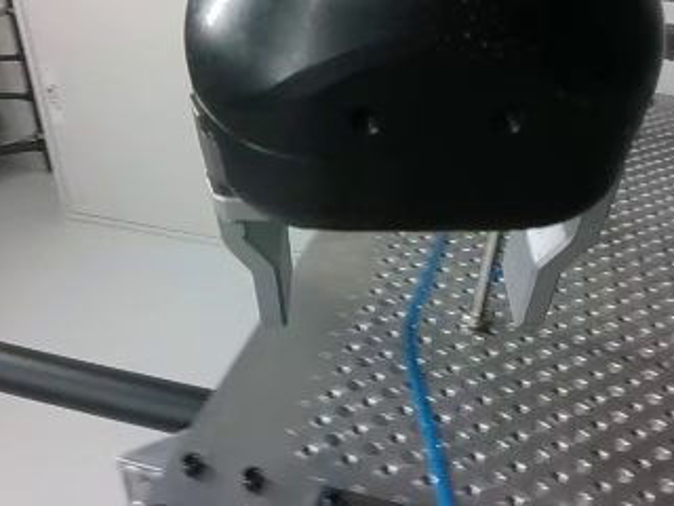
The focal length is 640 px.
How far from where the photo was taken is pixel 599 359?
0.379 metres

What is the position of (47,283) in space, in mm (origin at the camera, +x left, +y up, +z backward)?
(696, -74, -1558)

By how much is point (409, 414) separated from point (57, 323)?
128.3 centimetres

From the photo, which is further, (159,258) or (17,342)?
(159,258)

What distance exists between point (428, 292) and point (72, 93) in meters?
1.407

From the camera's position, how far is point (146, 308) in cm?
148.3

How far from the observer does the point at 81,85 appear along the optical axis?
1561mm

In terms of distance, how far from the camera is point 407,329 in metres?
0.397

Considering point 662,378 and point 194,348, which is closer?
point 662,378

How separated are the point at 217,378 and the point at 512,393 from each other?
1027mm

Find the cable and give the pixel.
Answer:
(413,353)

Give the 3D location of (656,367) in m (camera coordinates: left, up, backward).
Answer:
(-0.189, -0.068, -0.374)

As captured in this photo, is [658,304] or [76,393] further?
[658,304]

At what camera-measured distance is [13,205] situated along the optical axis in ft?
6.108

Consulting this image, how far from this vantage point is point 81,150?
1.669 metres

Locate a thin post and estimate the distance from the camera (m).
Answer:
(485, 279), 0.386 m

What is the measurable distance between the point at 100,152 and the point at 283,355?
56.52 inches

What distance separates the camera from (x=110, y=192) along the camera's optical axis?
171.6 cm

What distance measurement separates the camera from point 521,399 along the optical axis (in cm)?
34.9
